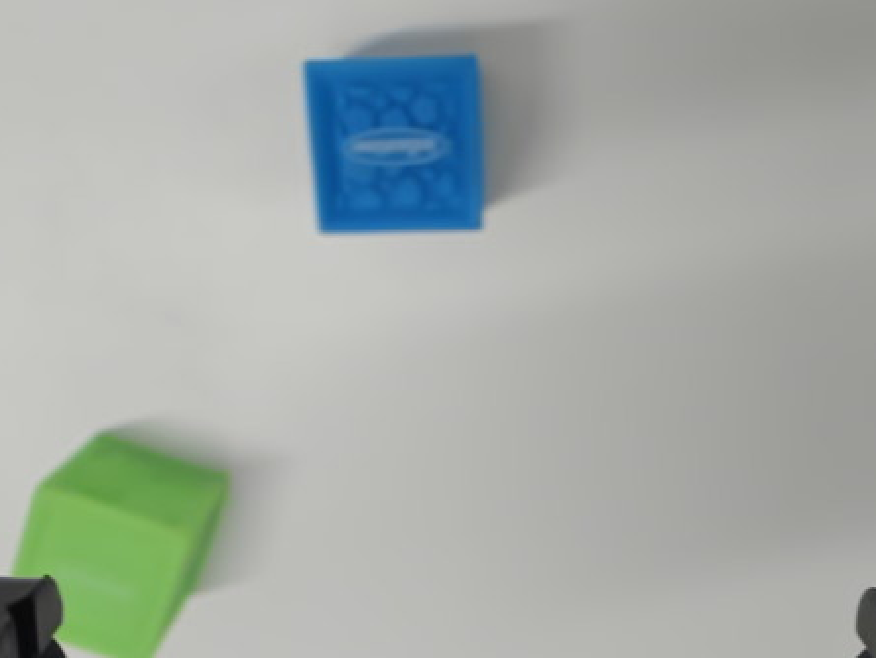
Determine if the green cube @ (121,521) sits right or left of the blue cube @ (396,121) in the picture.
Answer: left
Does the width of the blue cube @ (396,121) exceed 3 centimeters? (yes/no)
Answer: Yes
